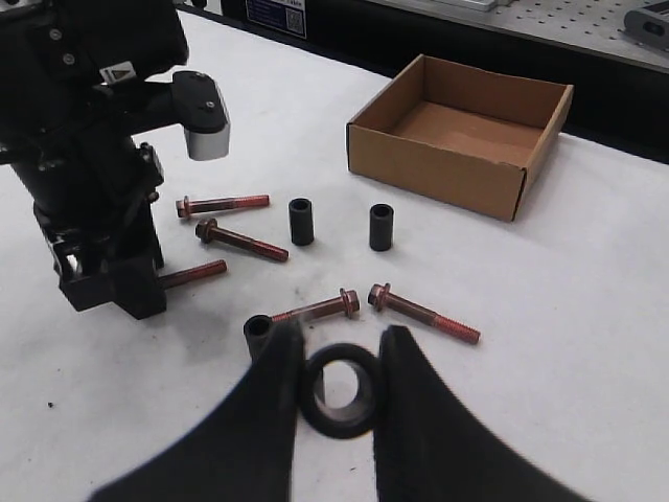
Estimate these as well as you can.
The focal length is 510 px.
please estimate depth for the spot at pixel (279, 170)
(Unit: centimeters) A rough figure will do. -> Its depth is about 45 cm.
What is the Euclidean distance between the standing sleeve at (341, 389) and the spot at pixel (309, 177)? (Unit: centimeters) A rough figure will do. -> They're about 20 cm apart.
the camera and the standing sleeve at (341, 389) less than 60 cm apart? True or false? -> True
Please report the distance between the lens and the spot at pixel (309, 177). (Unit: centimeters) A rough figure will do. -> It's about 44 cm away.
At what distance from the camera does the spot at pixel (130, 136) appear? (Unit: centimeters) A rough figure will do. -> Roughly 28 cm.
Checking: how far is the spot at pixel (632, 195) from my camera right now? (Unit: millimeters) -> I'd estimate 414 mm.
